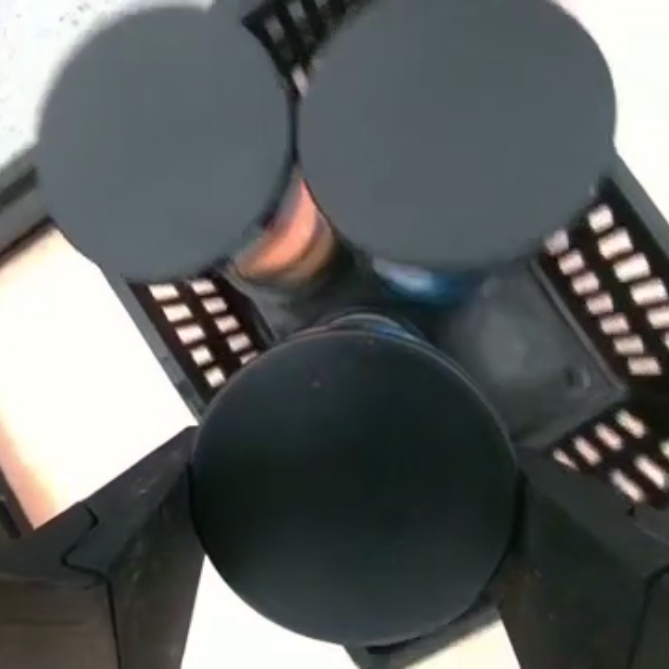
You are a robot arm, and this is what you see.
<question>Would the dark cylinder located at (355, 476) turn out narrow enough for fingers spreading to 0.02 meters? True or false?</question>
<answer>false</answer>
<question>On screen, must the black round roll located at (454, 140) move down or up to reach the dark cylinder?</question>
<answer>down</answer>
